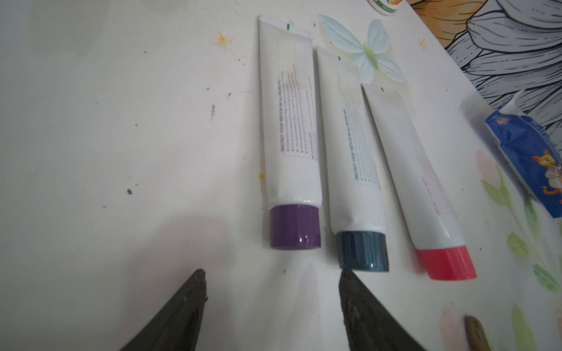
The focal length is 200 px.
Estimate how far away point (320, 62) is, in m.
0.168
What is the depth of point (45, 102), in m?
0.096
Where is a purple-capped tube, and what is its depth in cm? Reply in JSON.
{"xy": [289, 122], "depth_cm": 12.3}
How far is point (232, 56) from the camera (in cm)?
14.8
